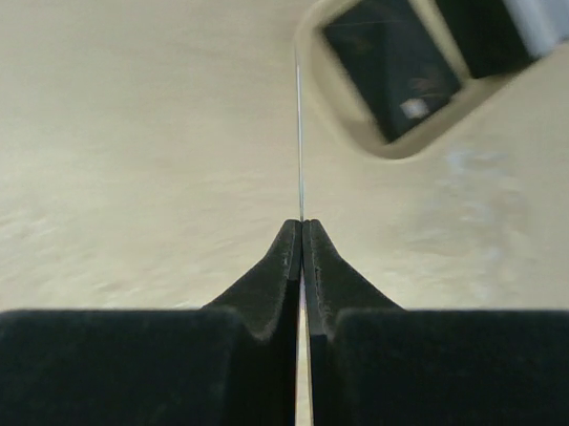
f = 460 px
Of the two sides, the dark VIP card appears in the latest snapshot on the right.
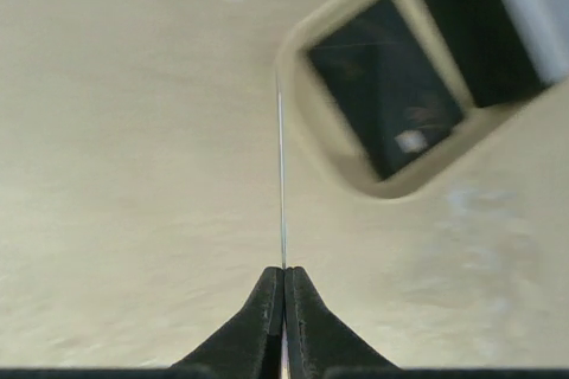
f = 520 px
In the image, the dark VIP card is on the right.
